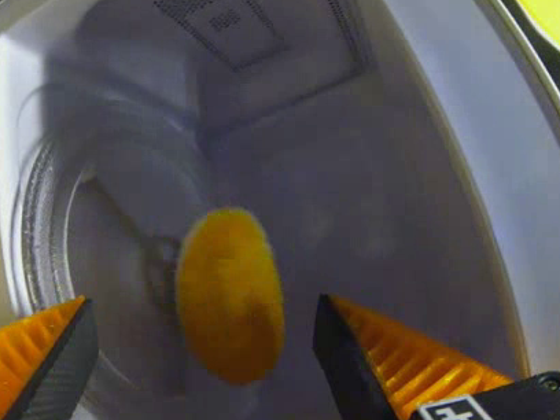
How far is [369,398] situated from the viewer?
102mm

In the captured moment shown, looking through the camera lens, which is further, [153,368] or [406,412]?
[153,368]

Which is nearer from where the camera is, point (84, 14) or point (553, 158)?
point (553, 158)

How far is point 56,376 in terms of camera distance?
10.5 centimetres

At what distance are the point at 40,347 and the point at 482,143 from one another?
13.2 centimetres

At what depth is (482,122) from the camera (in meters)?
0.092

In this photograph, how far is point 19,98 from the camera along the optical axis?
16.4 centimetres

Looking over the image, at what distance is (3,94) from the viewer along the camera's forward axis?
156 mm

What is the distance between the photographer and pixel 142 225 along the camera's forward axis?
0.221m

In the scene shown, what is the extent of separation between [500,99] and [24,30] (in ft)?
0.621

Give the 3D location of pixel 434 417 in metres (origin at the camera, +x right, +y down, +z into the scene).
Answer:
(0.035, 0.052, 0.081)

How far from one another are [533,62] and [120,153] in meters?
0.198

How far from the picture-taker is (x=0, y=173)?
0.490 ft

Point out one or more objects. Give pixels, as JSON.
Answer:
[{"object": "food", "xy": [229, 295]}]

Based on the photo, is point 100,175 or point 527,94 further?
point 100,175

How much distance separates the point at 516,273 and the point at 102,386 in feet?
0.534

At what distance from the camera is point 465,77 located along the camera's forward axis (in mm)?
93

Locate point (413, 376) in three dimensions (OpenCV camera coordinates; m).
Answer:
(0.037, 0.053, 0.108)
